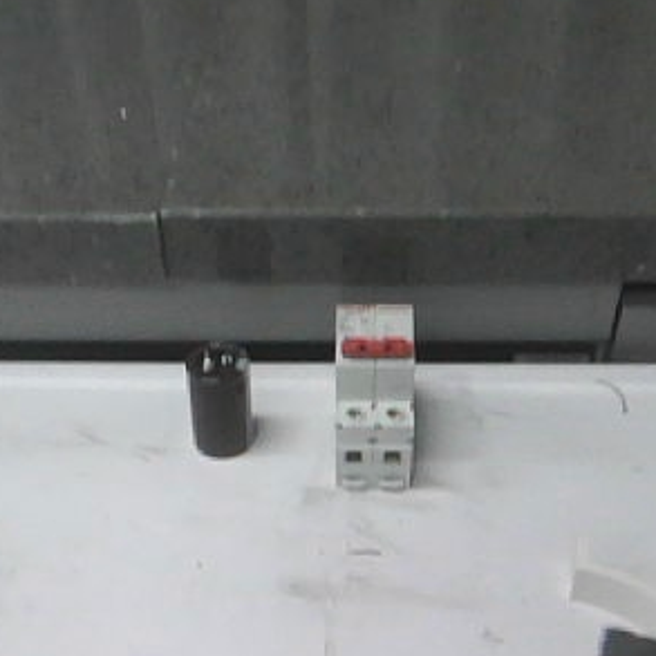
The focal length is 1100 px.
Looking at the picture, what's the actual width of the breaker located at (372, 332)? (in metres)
0.034 metres, roughly.
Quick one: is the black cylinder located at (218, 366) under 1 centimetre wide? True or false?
false
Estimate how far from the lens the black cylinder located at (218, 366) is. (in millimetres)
It's roughly 504 millimetres from the lens.
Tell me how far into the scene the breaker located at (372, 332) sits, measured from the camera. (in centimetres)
Depth: 48.8 centimetres.
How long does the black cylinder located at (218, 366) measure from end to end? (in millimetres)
55 millimetres.
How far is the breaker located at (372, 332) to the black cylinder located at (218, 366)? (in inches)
Roughly 2.8 inches in a straight line.
